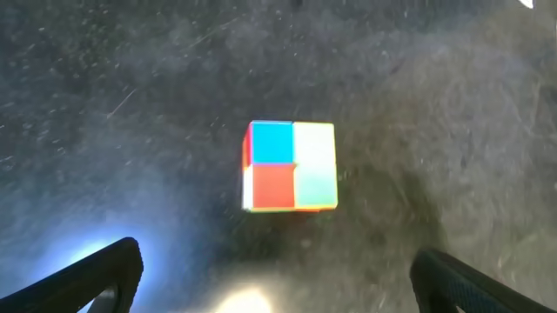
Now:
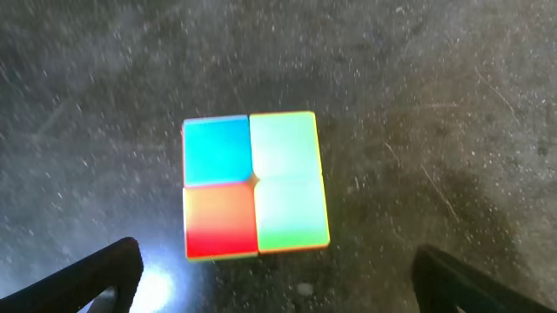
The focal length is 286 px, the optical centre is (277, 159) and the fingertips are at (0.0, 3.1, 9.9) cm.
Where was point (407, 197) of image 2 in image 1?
[377, 187]
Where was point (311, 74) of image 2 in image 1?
[320, 92]
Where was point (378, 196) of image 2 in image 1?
[358, 184]
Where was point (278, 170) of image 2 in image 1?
[310, 160]
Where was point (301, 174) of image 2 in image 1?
[323, 163]
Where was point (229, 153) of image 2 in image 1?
[280, 145]
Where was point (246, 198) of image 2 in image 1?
[288, 175]
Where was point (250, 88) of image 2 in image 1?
[275, 98]
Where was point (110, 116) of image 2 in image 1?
[169, 107]
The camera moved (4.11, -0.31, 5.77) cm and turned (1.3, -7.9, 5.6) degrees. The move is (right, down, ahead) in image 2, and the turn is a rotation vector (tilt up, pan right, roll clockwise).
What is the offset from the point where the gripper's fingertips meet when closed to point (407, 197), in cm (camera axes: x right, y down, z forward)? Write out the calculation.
Match in image 1: (377, 187)
Lens distortion: small
With the camera's turn undone = (377, 187) rotated by (-1.3, 7.9, -5.6) degrees = (427, 183)
Shift in x = 427 - 407 = 20 px
Pixels from centre = 427 - 277 = 150 px
Depth = (focal length * move right - pixels from centre * move ahead) / shift = (286 * 4.11 - 150 * 5.77) / 20 = (1175.46 - 865.5) / 20 = 309.96 / 20 = 15.5 cm
Right of the camera = (x - centre x) * depth / focal length = (407 - 277) * 15.5 / 286 = 7.0 cm
Down from the camera = (y - centre y) * depth / focal length = (197 - 159) * 15.5 / 286 = 2.1 cm
Offset = (right, down, depth) - fingertips = (7.0, 2.1, 15.5) - (0.0, 3.1, 9.9) = (7.0, -1.0, 5.6) cm
Would the fingertips close on that exact spot? no
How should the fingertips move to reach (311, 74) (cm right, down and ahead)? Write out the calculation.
Match in image 1: (320, 92)
Lens distortion: small
With the camera's turn undone = (320, 92) rotated by (-1.3, 7.9, -5.6) degrees = (354, 91)
Shift in x = 354 - 311 = 43 px
Pixels from centre = 354 - 277 = 77 px
Depth = (focal length * move right - pixels from centre * move ahead) / shift = (286 * 4.11 - 77 * 5.77) / 43 = (1175.46 - 444.29) / 43 = 731.17 / 43 = 17.0 cm
Right of the camera = (x - centre x) * depth / focal length = (311 - 277) * 17.0 / 286 = 2.0 cm
Down from the camera = (y - centre y) * depth / focal length = (74 - 159) * 17.0 / 286 = -5.1 cm
Offset = (right, down, depth) - fingertips = (2.0, -5.1, 17.0) - (0.0, 3.1, 9.9) = (2.0, -8.2, 7.1) cm
Would the fingertips close on that exact spot? no
